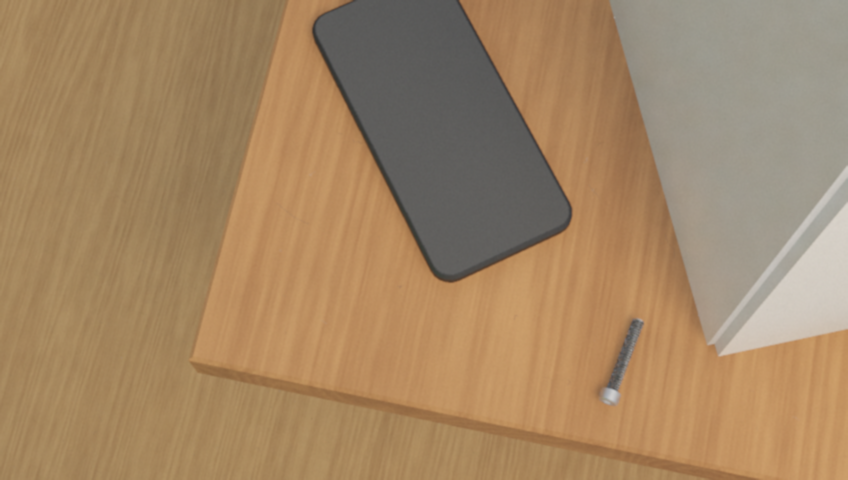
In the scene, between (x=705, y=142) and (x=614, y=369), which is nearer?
(x=705, y=142)

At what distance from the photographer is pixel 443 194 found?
64.9 cm

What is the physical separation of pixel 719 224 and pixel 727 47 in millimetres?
89

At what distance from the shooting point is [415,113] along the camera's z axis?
66.2 centimetres

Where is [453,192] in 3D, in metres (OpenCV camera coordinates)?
(0.014, -0.022, 0.650)

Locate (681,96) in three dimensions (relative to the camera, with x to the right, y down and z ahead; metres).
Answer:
(0.110, -0.061, 0.591)

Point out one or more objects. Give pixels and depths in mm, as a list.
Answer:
- bolt [621,364]: 624 mm

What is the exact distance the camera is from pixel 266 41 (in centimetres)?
144.9

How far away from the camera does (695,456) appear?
618 millimetres

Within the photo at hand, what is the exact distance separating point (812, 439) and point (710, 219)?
117 millimetres

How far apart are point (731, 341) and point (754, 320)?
34 millimetres

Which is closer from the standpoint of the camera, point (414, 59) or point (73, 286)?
point (414, 59)

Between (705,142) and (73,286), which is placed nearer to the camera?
(705,142)

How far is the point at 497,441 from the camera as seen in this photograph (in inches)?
51.82

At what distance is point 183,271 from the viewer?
1.371 metres

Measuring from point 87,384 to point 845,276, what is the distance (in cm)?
94.9

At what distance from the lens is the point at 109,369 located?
134.1cm

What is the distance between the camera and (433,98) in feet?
2.180
